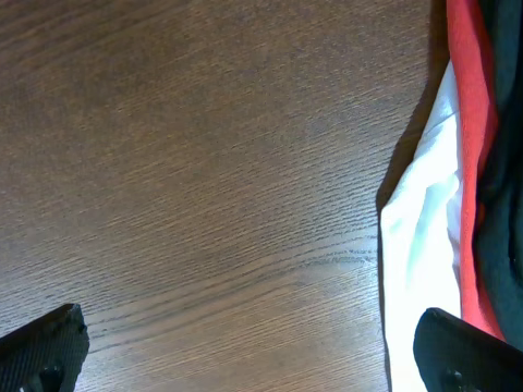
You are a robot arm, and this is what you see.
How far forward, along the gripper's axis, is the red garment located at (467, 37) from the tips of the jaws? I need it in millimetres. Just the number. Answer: 119
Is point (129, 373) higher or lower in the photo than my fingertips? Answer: Lower
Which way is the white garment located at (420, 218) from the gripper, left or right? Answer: right
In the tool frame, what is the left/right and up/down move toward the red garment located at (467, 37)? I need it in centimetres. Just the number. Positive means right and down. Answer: (10.7, -7.0)
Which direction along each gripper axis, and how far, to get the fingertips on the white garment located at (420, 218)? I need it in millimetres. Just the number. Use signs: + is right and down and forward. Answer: (102, 31, 118)
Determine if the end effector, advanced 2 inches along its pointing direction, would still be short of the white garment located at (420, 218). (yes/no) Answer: Yes
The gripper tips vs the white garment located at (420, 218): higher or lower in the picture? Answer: Lower
